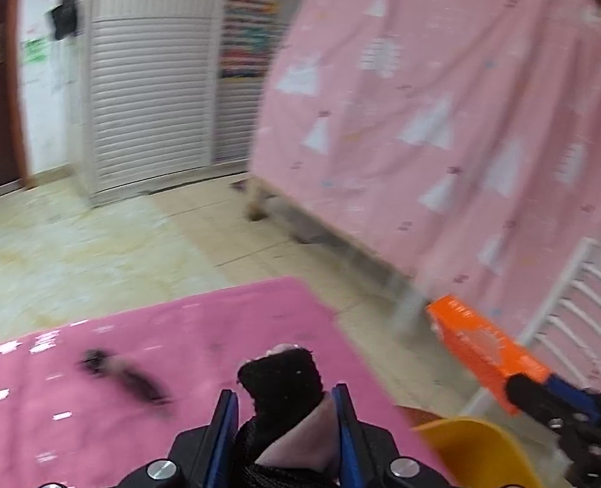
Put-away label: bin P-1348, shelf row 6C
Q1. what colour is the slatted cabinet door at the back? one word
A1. White

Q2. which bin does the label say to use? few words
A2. Bin P-1348

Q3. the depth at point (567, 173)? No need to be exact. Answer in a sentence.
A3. The camera is 3 feet from point (567, 173).

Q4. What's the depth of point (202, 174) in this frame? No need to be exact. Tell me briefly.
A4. 7 feet, roughly.

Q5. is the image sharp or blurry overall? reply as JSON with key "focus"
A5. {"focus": "blurry"}

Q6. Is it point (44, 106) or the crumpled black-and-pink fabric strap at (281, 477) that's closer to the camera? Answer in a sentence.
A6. The nearer one is the crumpled black-and-pink fabric strap at (281, 477).

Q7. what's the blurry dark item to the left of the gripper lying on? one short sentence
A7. It's lying on the pink covered surface.

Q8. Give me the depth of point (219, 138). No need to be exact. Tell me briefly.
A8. 7 feet from the camera.

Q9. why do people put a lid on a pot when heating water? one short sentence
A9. The lid keeps heat and steam in, so the water boils faster.

